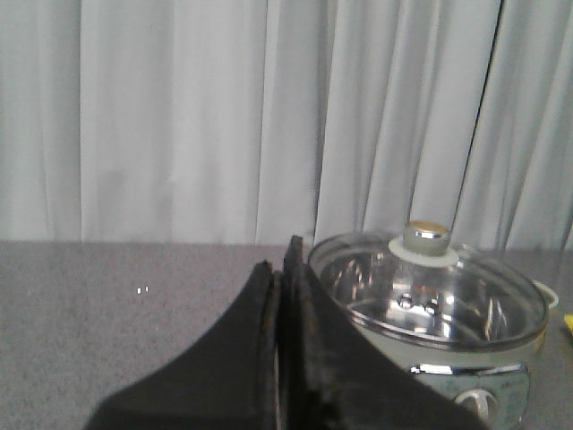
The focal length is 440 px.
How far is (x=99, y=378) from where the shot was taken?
1.585 feet

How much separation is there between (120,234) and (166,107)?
0.829 feet

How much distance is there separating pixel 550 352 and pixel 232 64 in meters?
0.637

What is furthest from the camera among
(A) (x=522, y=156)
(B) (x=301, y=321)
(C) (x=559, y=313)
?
(A) (x=522, y=156)

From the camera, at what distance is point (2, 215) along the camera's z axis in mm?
783

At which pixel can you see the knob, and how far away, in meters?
(430, 237), 0.432 meters

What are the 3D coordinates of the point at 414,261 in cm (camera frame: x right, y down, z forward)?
(12.4, 6.5, 43.1)

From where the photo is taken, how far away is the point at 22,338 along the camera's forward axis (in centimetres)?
53.8

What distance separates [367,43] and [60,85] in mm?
517

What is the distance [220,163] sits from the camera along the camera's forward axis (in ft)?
2.630

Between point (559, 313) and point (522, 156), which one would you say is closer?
point (559, 313)

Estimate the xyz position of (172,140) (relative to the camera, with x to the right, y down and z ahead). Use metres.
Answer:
(-0.204, -0.097, 0.781)

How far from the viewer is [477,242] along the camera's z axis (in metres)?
0.931

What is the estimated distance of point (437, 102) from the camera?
819 mm

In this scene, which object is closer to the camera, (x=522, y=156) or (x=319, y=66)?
(x=319, y=66)

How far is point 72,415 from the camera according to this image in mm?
432

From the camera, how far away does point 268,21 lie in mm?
731

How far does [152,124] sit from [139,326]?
351 millimetres
